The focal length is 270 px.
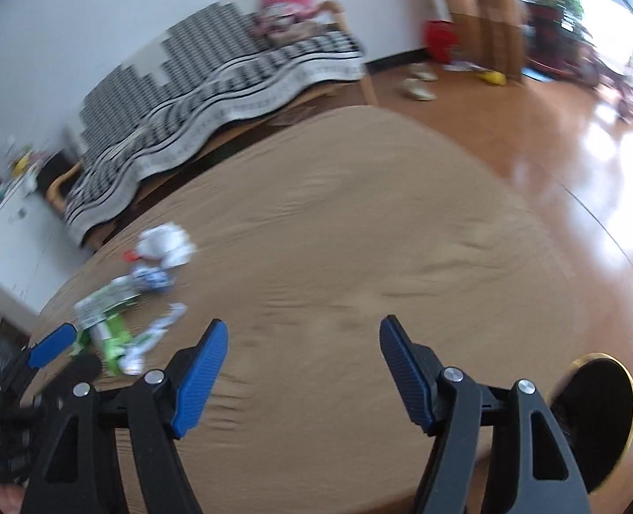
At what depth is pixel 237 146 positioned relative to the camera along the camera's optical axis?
1529 millimetres

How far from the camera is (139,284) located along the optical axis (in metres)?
0.306

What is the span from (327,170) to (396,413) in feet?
0.947

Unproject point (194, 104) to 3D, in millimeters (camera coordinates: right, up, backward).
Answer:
(-487, 623, -888)

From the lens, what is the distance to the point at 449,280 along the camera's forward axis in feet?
0.665

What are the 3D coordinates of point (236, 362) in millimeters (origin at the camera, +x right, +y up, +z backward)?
(-72, -96, -224)

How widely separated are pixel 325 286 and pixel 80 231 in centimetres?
142.1

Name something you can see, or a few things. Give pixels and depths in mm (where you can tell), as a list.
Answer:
- white cabinet [9, 249]
- green packet [110, 341]: 243 mm
- white wrapper [167, 242]: 332 mm

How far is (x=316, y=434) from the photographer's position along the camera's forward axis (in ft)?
0.551

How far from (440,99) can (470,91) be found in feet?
0.757

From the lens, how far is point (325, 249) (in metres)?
0.266

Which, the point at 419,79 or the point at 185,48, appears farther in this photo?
the point at 419,79

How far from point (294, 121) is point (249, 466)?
1.662 metres

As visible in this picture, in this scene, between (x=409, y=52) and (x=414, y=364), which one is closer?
(x=414, y=364)

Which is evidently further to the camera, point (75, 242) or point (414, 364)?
point (75, 242)

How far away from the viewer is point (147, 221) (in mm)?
455

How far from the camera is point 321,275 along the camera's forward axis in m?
0.250

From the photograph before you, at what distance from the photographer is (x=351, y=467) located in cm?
14.5
